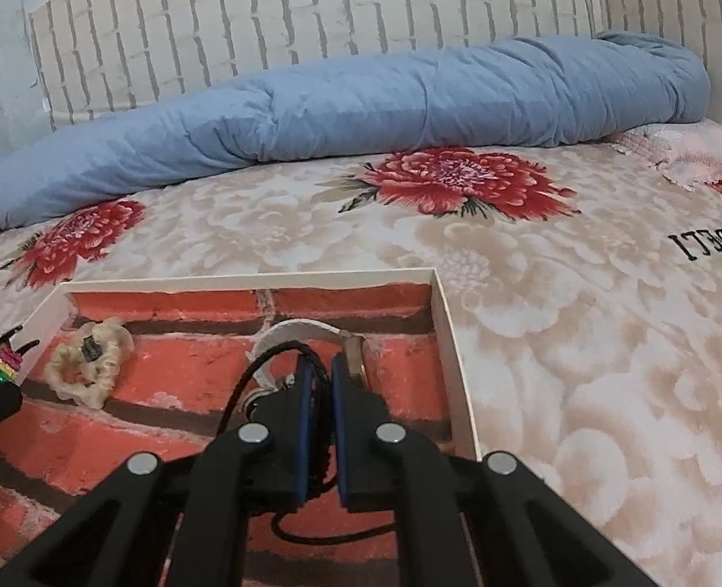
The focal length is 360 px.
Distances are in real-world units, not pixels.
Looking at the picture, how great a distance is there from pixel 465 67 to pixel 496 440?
60.7cm

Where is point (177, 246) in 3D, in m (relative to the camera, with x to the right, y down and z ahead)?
(-0.200, -0.050, 0.358)

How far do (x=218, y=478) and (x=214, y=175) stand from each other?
1.927 feet

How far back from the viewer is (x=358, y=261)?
302 mm

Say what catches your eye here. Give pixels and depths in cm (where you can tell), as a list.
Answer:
- red-flowered cream cover [582,295]: 23.1 cm
- rolled blue blanket [348,119]: 50.6 cm
- black cord necklace [260,365]
- white bracelet [301,333]
- cream scrunchie [87,365]: 20.2 cm

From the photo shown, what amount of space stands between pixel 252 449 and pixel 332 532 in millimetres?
103

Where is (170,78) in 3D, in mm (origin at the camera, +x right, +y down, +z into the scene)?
(-515, -593, 765)

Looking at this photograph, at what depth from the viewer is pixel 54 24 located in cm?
54.9

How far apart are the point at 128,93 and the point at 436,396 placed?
1.10 meters

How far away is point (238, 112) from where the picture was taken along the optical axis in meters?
0.50

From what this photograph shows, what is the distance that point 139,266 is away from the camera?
0.33 metres

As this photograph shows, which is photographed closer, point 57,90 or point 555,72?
point 555,72

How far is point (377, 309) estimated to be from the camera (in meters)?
0.25

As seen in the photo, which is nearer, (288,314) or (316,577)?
(316,577)

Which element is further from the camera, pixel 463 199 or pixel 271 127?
pixel 271 127

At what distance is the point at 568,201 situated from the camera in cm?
36.7

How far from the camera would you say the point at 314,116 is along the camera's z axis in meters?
0.50

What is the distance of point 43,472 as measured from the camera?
13.9cm
